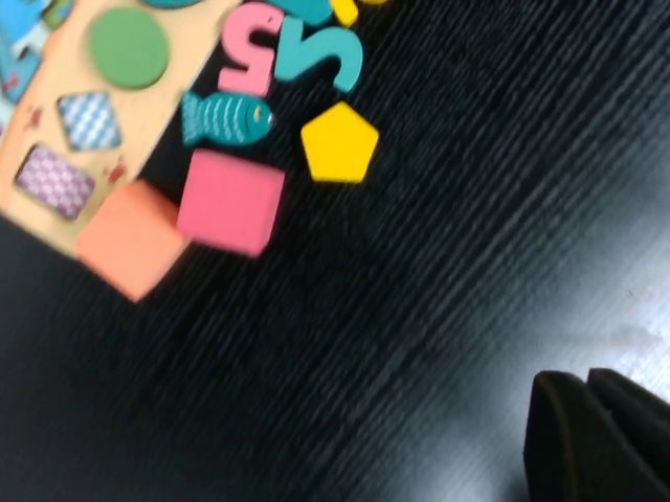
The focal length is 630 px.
Let me know whether the yellow wooden pentagon at pixel (339, 142) is farther from the camera than 58 centimeters. Return a boolean. -> false
I want to know how far the surface at (114, 223) is from the camera. (Unit: cm) -> 28.0 centimeters
Give an estimate of the distance between the yellow wooden pentagon at pixel (339, 142) and the surface at (114, 223). (Unit: cm) -> 10.4 centimeters
depth of the surface at (476, 473)
(Unit: cm) -> 29.4 centimeters
What distance separates the surface at (430, 238) from the camera, in cm? -> 27.9 centimeters
Need depth of the surface at (593, 120) from the camera. (Unit: cm) -> 27.1 centimeters
What distance is the surface at (204, 205) from the camera at, in cm? -> 27.3 centimeters
